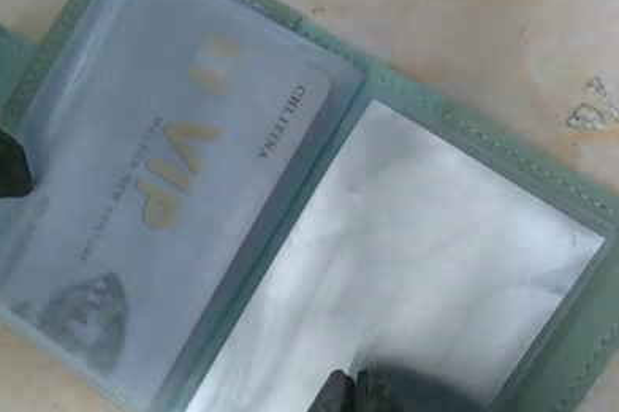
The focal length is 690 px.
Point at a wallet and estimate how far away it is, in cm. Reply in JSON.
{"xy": [282, 225], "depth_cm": 15.7}
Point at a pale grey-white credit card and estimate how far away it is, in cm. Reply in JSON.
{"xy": [162, 141], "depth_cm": 15.8}
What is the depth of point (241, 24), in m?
0.15
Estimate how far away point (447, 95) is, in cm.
15.6
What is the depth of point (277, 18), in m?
0.16
